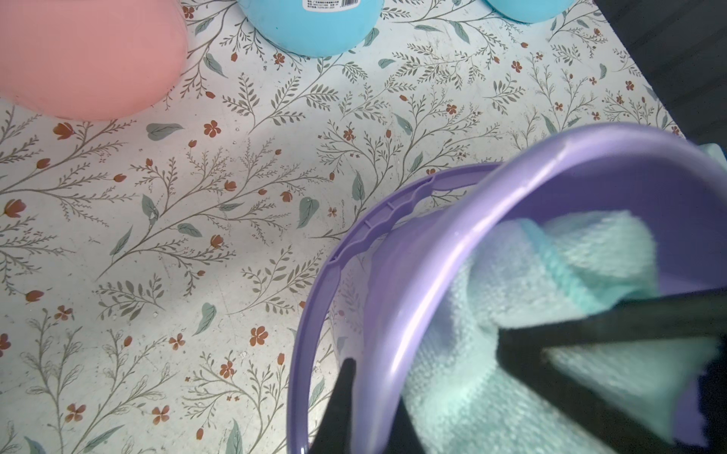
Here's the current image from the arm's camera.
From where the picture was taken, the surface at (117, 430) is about 8.2 inches away.
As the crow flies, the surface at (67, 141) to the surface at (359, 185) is 10.8 inches.
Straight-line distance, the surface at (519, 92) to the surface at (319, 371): 16.0 inches.
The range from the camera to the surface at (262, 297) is 9.6 inches.
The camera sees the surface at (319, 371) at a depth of 9.5 inches.
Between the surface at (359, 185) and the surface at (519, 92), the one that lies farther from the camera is the surface at (519, 92).
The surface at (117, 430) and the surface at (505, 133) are 19.1 inches apart.
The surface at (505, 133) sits 13.0 inches from the camera.
